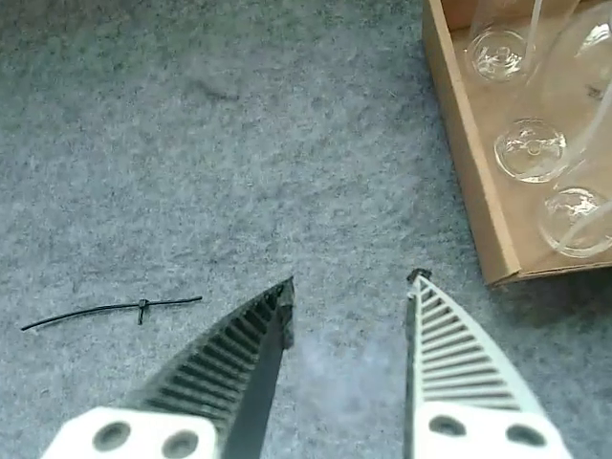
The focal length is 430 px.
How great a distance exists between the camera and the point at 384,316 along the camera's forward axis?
22.5 centimetres

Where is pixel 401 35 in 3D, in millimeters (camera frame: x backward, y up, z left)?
(-260, 116, -57)

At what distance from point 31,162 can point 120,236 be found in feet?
0.28

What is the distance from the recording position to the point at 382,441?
0.21 meters

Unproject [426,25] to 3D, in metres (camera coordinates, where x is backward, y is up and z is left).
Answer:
(-0.236, 0.111, -0.066)

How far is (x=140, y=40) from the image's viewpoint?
289 mm

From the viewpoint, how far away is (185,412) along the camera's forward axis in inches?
3.30

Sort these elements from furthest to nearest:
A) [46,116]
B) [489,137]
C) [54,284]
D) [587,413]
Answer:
1. [46,116]
2. [54,284]
3. [489,137]
4. [587,413]

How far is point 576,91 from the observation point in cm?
23.4

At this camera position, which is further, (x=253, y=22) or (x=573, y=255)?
(x=253, y=22)

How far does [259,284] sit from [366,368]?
7.2cm

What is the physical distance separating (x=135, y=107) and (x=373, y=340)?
0.21m

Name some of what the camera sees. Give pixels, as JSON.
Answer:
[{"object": "thin black cable tie", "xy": [143, 305]}]

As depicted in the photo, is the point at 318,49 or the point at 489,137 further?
the point at 318,49

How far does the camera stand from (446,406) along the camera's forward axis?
7.8 cm

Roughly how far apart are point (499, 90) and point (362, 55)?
0.08 m

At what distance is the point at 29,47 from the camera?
11.96 inches

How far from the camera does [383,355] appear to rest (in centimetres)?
22.1
